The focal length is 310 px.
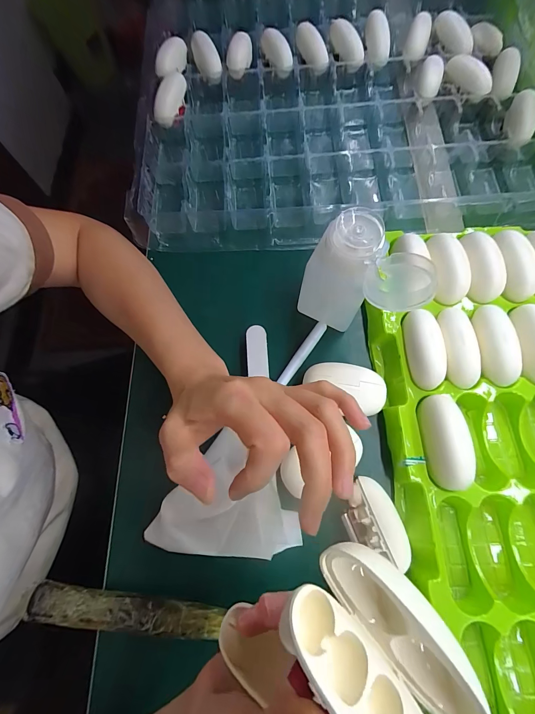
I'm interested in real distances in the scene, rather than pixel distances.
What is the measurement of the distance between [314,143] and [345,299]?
0.836 ft

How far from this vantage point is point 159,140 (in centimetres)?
36.8

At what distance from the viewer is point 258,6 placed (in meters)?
0.411

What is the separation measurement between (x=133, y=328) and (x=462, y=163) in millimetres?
390

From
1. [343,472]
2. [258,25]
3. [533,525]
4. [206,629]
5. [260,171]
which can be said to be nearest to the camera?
[343,472]

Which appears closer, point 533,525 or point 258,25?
point 533,525

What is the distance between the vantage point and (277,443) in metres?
0.141

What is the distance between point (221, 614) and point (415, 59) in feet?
2.002

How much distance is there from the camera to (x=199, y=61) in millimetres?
380

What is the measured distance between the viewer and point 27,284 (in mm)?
240

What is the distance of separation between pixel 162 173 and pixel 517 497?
44.4cm

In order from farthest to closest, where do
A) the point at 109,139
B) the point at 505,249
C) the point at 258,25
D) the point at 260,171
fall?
the point at 109,139 → the point at 258,25 → the point at 260,171 → the point at 505,249

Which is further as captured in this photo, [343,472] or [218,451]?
[218,451]

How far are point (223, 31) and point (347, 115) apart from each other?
0.650 ft

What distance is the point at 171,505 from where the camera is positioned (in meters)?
0.245

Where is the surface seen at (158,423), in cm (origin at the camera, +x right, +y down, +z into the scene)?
(-15.4, 9.3, 44.0)

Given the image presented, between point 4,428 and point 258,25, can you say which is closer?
point 4,428

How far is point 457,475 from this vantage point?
0.747 ft

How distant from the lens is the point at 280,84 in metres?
0.393

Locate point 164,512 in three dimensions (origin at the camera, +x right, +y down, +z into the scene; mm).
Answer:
(-80, 120, 242)

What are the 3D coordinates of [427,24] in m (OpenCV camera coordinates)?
(0.192, -0.400, 0.377)

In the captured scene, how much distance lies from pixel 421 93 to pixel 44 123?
5.647 ft

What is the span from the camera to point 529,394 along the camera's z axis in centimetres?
25.5
